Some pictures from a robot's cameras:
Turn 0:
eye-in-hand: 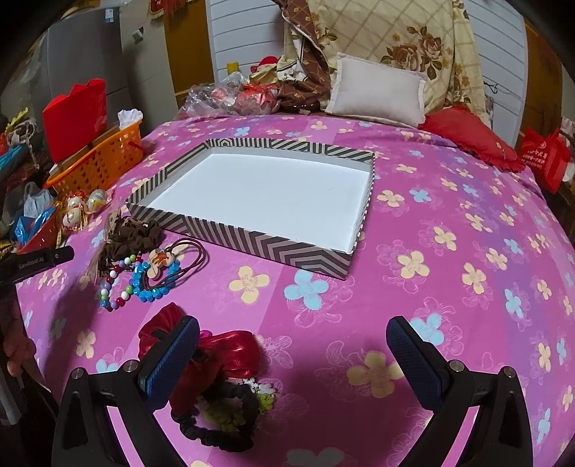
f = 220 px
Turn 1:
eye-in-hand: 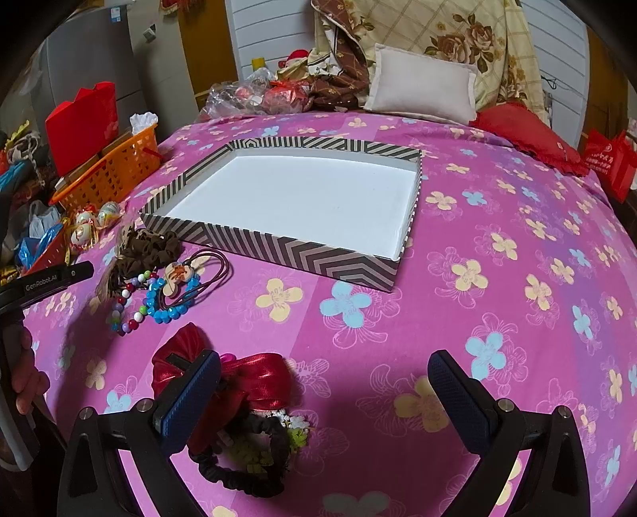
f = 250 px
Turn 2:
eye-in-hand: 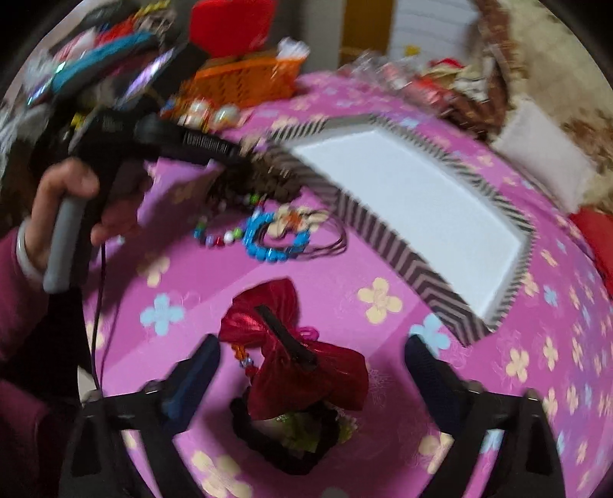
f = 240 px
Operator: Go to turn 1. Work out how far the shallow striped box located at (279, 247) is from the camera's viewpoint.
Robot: In camera coordinates, the shallow striped box located at (279, 247) has a depth of 19.2 centimetres.
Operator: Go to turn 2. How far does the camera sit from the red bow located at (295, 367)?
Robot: The red bow located at (295, 367) has a depth from the camera of 11.8 centimetres.
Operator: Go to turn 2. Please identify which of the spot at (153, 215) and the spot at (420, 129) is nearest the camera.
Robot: The nearer to the camera, of the spot at (153, 215) and the spot at (420, 129), is the spot at (153, 215).
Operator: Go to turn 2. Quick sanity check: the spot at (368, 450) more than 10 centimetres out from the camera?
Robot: Yes.
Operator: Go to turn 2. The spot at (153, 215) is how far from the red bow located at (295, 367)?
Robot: Measured in 3D, the distance from the red bow located at (295, 367) to the spot at (153, 215) is 24.5 centimetres.
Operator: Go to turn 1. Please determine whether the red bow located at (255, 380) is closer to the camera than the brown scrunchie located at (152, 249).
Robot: Yes.
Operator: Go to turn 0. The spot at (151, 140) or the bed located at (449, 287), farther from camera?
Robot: Of the spot at (151, 140) and the bed located at (449, 287), the camera is farther from the spot at (151, 140).
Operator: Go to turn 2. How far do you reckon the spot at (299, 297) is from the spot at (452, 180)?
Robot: Measured in 3D, the distance from the spot at (299, 297) to the spot at (452, 180) is 30.5 centimetres.
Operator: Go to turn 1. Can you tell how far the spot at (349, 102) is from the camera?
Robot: The range from the camera to the spot at (349, 102) is 70.9 centimetres.
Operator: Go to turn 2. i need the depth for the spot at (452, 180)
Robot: The picture puts the spot at (452, 180) at a depth of 29.9 centimetres.
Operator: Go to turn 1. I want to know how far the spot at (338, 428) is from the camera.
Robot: Measured from the camera, the spot at (338, 428) is 12.9 centimetres away.
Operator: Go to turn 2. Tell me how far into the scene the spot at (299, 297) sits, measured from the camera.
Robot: The distance between the lens and the spot at (299, 297) is 18.6 centimetres.
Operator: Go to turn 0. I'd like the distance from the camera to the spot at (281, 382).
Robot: Relative to the camera, the spot at (281, 382) sits at a depth of 14.2 centimetres.
